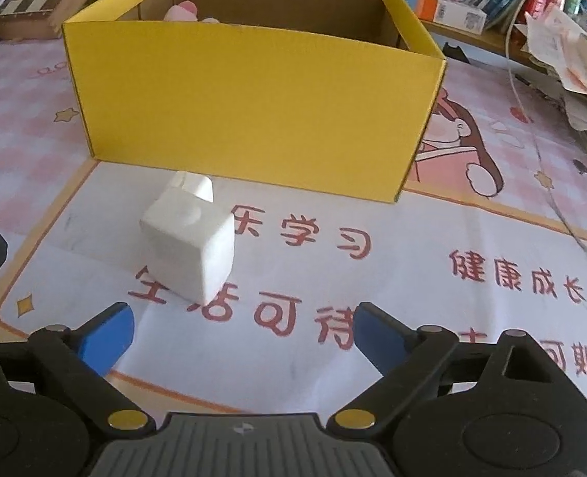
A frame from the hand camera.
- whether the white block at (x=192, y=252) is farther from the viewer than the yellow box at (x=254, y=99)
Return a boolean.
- false
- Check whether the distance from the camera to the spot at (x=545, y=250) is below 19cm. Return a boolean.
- false
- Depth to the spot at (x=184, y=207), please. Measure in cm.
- about 19cm
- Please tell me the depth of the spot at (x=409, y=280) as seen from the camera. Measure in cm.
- about 24cm
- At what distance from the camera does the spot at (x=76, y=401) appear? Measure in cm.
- about 6cm
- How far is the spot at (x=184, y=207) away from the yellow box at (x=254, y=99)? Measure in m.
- about 0.08m
